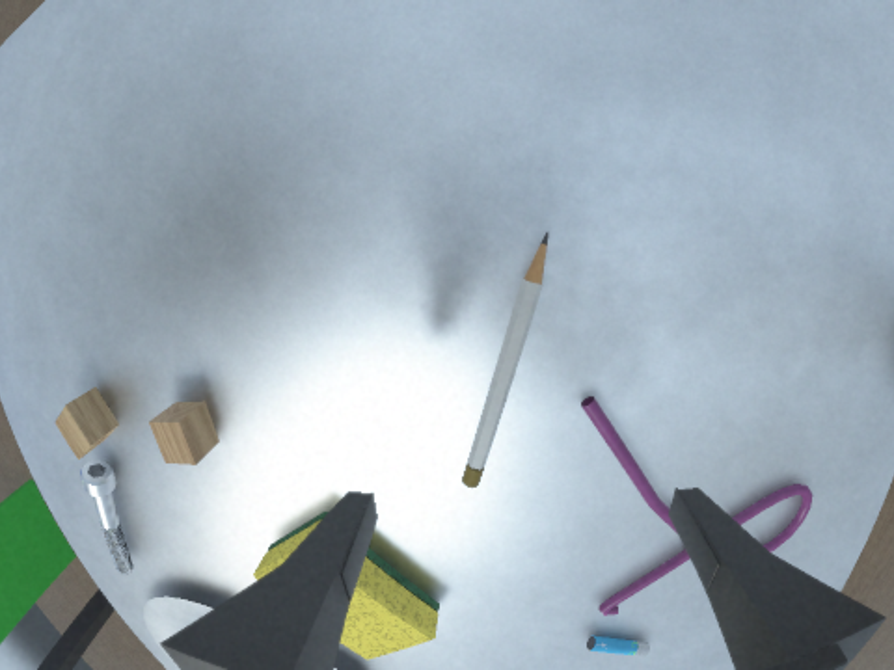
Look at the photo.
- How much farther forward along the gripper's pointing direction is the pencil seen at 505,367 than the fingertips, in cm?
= 5.2
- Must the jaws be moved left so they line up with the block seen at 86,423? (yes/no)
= Yes
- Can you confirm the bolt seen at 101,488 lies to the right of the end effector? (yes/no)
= No
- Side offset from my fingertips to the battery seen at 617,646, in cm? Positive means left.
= -6.7
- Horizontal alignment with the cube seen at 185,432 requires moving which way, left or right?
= left
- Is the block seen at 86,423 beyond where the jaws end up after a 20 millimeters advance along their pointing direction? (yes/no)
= Yes
